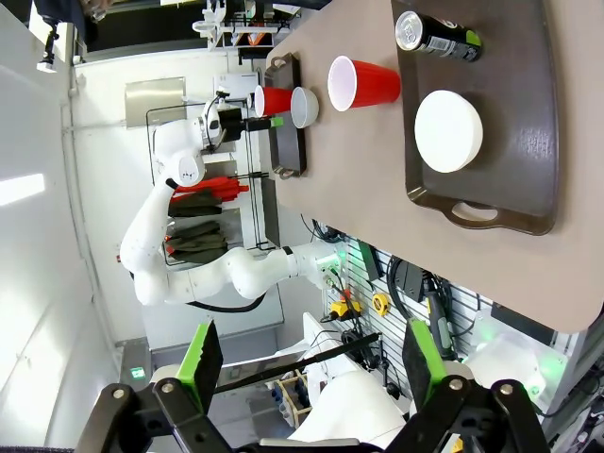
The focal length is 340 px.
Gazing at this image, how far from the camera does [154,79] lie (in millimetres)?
3595

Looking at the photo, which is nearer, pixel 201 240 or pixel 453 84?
pixel 453 84

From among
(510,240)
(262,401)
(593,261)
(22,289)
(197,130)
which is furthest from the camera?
(262,401)

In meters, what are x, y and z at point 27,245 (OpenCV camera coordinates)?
(-2.491, 0.104, 2.340)

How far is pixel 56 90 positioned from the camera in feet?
9.567

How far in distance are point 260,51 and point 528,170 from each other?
369.5 centimetres

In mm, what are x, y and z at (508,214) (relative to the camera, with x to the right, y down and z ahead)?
(268, -26, 402)

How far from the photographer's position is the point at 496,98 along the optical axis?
0.382 meters

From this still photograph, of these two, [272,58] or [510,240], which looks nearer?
[510,240]

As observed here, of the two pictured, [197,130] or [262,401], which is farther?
[262,401]

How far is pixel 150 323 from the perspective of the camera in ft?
13.900

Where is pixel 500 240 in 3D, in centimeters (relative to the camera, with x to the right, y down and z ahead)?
(27.3, 0.8, 42.9)

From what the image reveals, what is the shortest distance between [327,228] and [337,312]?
296 millimetres

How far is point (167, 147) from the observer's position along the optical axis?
81.6 cm

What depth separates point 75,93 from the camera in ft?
10.851

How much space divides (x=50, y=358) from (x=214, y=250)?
89.47 inches

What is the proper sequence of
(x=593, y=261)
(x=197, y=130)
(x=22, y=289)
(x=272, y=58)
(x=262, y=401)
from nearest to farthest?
(x=593, y=261)
(x=197, y=130)
(x=272, y=58)
(x=22, y=289)
(x=262, y=401)

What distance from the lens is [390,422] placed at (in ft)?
1.486

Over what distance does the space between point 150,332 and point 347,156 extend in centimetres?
442.8

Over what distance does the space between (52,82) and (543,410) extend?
14.784 feet

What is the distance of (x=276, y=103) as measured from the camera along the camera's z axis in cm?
95.4

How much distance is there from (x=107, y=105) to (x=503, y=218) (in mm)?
4398

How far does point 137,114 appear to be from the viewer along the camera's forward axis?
3656mm
